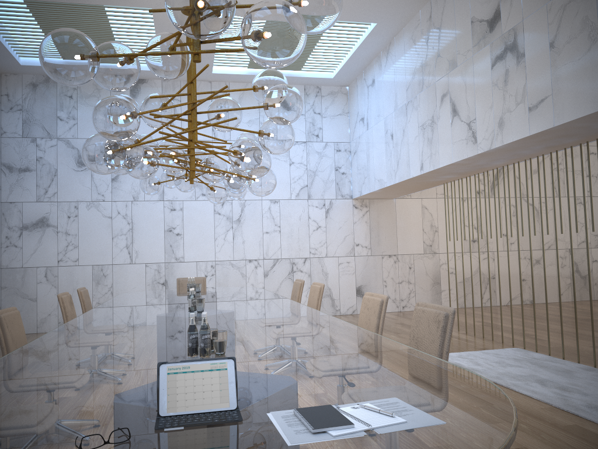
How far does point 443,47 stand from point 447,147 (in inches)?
55.5

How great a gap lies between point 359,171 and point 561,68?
5999 millimetres

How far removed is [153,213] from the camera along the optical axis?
34.2 feet

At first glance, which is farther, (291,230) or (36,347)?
(291,230)

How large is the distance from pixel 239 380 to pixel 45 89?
9915 mm

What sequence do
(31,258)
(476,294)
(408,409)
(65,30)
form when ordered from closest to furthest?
(408,409) → (65,30) → (31,258) → (476,294)

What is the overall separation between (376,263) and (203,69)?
8428 mm

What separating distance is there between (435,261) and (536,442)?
8293 mm

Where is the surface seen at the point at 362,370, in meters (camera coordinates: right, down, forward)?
(0.26, 0.61, 2.16)

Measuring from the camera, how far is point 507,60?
19.2ft

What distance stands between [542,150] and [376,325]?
381 cm

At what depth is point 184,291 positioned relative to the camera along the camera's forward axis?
7.72 metres

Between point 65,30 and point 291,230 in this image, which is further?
point 291,230

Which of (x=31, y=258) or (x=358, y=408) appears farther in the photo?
(x=31, y=258)

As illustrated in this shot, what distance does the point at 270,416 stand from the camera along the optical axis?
5.19ft

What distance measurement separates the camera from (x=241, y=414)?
5.28ft

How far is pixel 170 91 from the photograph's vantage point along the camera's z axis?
419 inches

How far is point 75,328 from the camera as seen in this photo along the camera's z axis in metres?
3.84

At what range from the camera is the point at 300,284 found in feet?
22.0

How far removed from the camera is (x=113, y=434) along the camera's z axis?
4.54ft

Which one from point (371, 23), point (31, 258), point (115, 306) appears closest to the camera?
point (115, 306)

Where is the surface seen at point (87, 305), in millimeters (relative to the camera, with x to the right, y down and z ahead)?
(-2685, 1029, 6588)

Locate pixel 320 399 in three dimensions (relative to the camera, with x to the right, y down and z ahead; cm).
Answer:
(7, 59, 175)
